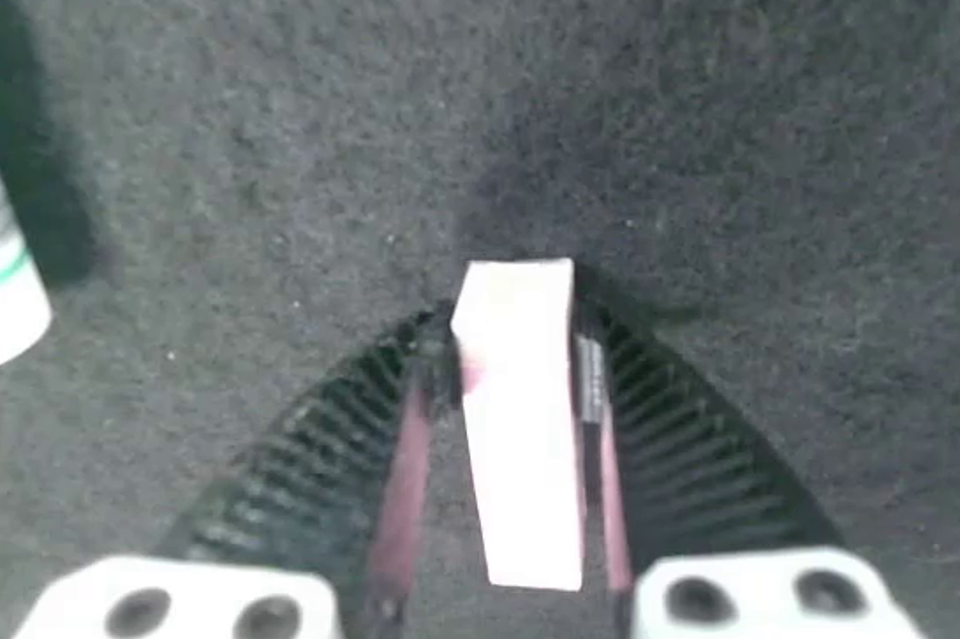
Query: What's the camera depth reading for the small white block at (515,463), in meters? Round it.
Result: 0.13 m
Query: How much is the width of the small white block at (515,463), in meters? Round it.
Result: 0.02 m
